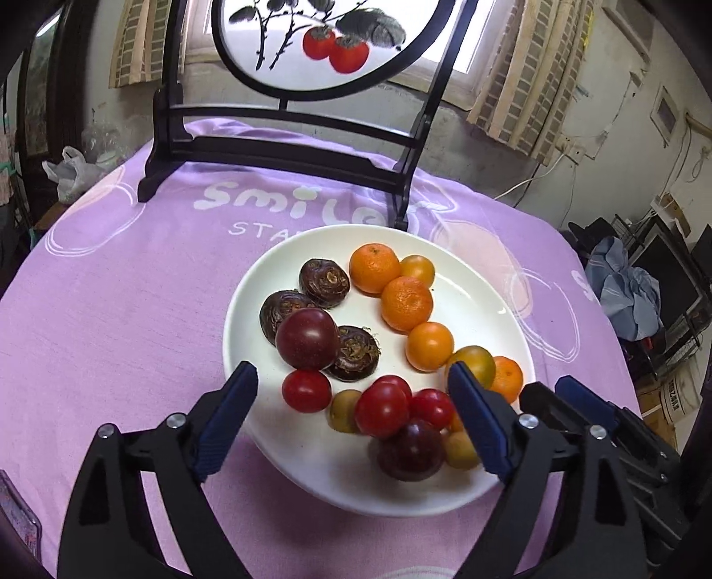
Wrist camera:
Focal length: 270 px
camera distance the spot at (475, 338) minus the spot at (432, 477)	10 cm
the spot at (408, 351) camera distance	20 cm
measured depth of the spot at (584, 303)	34 cm
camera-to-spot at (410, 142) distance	29 cm
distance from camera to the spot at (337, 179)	34 cm
